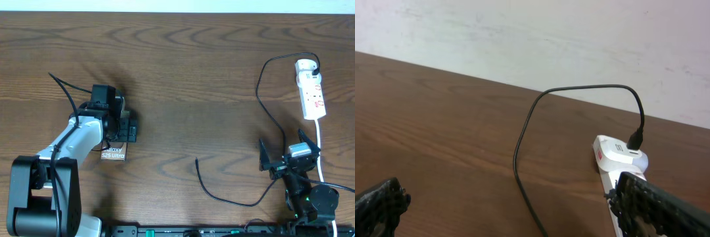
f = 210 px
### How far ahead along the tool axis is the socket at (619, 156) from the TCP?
~19.6 centimetres

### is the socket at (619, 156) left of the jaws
No

